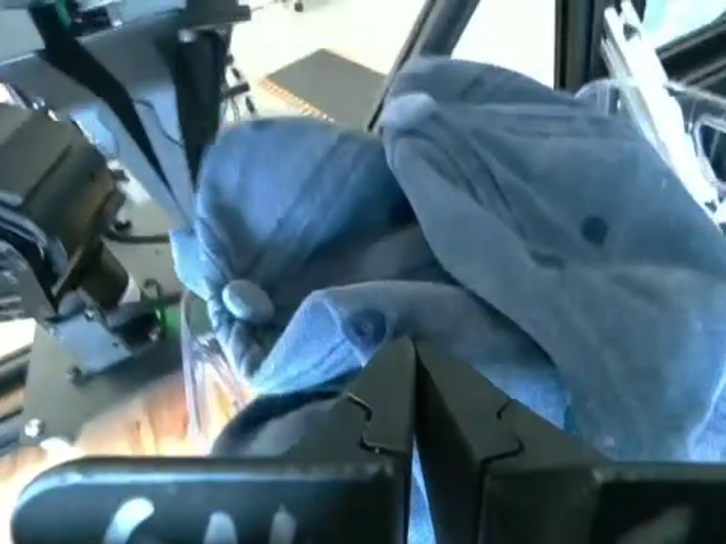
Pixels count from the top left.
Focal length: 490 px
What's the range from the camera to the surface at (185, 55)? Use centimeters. 16 centimeters
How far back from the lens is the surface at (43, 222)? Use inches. 9 inches
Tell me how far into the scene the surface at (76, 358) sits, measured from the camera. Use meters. 0.30 meters
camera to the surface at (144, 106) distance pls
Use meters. 0.16 meters
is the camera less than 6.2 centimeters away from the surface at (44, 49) no
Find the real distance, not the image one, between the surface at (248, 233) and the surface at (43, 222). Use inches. 5 inches
